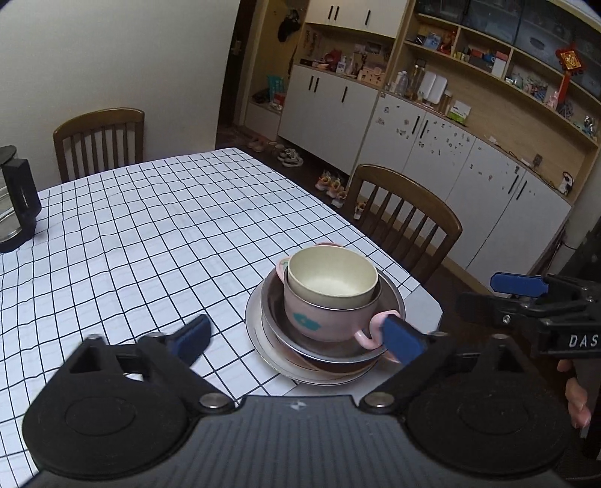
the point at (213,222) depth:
22 in.
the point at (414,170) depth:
76 in.
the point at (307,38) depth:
87 in.
